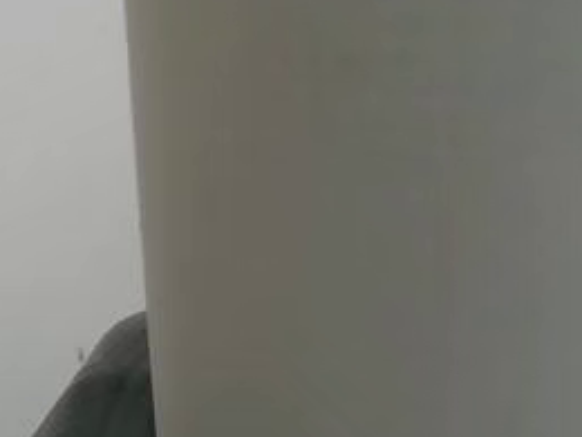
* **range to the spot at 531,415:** 0.05 m
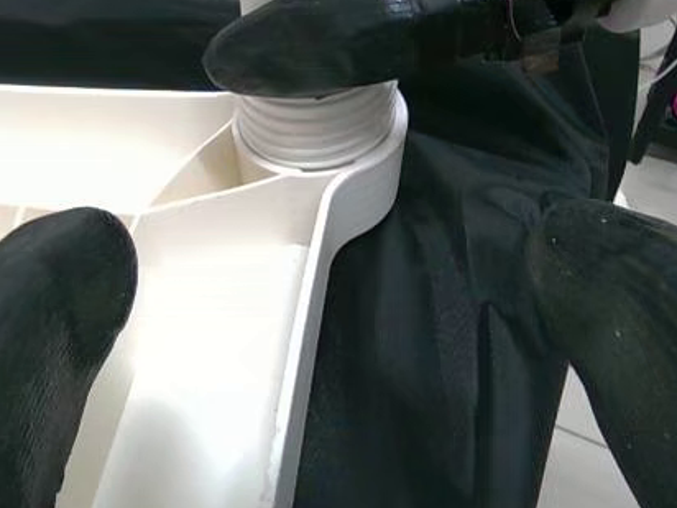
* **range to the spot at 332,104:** 0.18 m
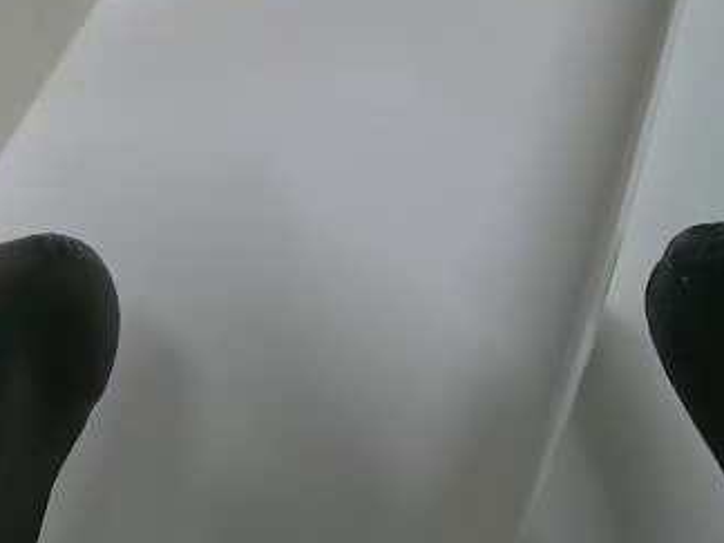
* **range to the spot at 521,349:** 0.12 m
